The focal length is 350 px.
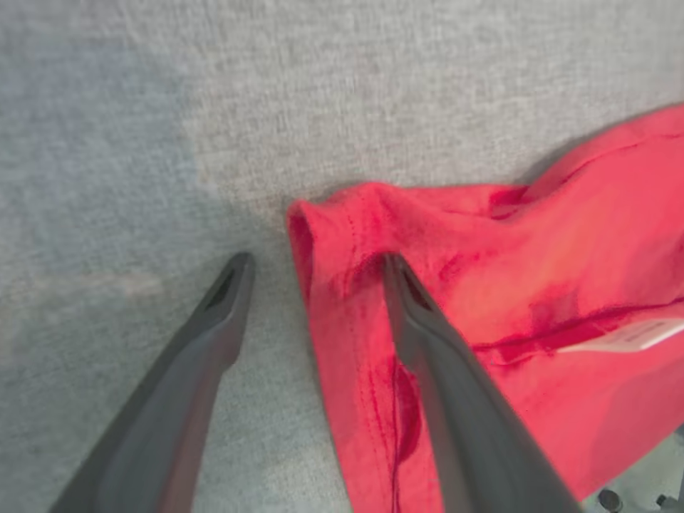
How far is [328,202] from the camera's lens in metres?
0.092

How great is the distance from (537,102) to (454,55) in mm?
36

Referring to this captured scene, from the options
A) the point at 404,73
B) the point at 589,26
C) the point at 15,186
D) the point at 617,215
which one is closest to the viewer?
the point at 15,186

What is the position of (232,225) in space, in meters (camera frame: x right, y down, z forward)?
(-0.027, -0.008, 0.085)

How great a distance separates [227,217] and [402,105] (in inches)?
2.19

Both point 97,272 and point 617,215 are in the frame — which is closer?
point 97,272

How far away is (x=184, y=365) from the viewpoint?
2.65 inches

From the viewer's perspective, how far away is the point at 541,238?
12.6 centimetres

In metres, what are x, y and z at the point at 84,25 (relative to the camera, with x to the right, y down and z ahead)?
(-0.051, -0.046, 0.061)

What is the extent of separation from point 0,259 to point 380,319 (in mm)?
99

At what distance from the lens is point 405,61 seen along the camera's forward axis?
0.297 ft

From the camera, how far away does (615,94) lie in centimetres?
12.6

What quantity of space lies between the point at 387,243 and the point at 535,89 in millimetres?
68

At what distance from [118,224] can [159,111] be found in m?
0.027

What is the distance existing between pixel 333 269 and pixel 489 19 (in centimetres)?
8.3

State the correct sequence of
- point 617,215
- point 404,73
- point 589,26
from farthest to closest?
point 617,215
point 589,26
point 404,73

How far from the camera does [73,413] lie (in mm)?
83

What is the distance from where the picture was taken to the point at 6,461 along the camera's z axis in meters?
0.080

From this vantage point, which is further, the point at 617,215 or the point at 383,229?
the point at 617,215

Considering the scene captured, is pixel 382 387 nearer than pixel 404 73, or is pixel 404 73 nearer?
pixel 404 73

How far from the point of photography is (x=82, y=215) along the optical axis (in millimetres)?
71

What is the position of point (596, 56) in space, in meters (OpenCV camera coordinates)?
(0.085, -0.067, 0.117)

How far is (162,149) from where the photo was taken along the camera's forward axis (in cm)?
7.4
